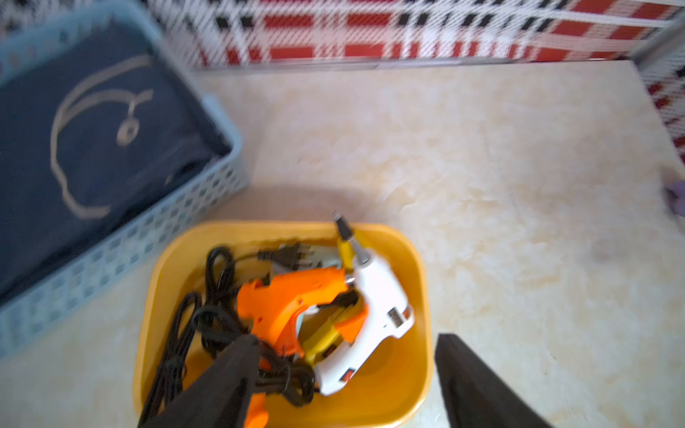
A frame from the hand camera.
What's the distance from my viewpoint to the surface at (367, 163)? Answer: ~0.323 meters.
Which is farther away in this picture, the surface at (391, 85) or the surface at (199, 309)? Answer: The surface at (391, 85).
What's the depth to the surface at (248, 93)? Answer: ~0.323 meters.
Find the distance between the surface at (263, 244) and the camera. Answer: ~0.254 meters.
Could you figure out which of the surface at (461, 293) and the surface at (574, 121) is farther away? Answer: The surface at (574, 121).
